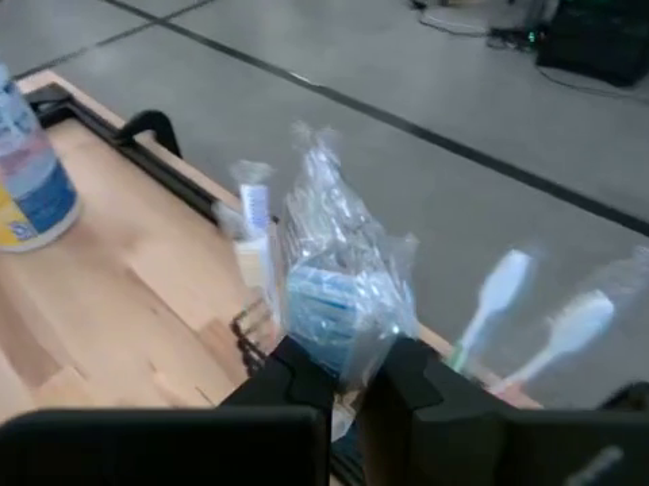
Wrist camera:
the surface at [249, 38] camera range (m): 2.71
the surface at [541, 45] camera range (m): 2.40
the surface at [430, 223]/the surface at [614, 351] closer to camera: surface at [614, 351]
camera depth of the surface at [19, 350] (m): 0.37
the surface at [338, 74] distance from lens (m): 2.38
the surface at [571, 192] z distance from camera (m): 1.74
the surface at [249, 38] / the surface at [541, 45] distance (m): 1.67
